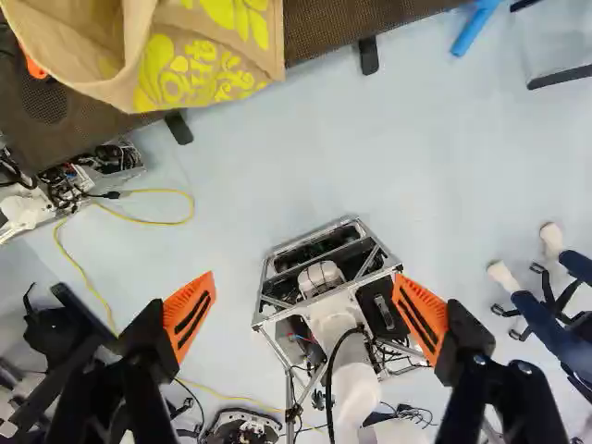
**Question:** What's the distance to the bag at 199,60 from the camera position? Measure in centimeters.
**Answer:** 26.3 centimeters

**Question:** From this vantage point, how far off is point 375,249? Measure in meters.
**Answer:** 0.811 meters

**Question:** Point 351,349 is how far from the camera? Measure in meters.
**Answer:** 0.621 meters

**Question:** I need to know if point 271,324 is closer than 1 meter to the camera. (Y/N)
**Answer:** Y

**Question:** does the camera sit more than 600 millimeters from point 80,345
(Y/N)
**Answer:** Y

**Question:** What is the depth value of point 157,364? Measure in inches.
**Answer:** 4.3 inches

